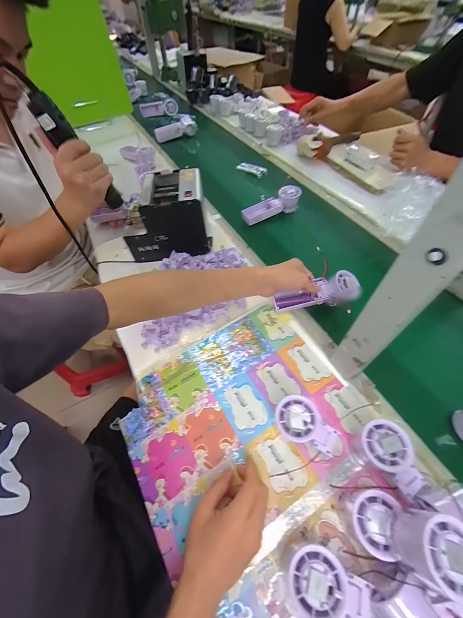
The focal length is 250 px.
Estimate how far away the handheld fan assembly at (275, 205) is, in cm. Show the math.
Edge pixels: (245, 223), (302, 191)
Actual size ≈ 18.4 cm
Size in pixels = sqrt((302 - 245)^2 + (223 - 191)^2) = 65 px
Distance = focal length * actual size / size in pixels = 250 * 18.4 / 65 = 70.8 cm
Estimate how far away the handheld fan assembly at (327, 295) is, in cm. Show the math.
Edge pixels: (274, 303), (359, 282)
Actual size ≈ 16.6 cm
Size in pixels = sqrt((359 - 274)^2 + (303 - 282)^2) = 88 px
Distance = focal length * actual size / size in pixels = 250 * 16.6 / 88 = 47.2 cm
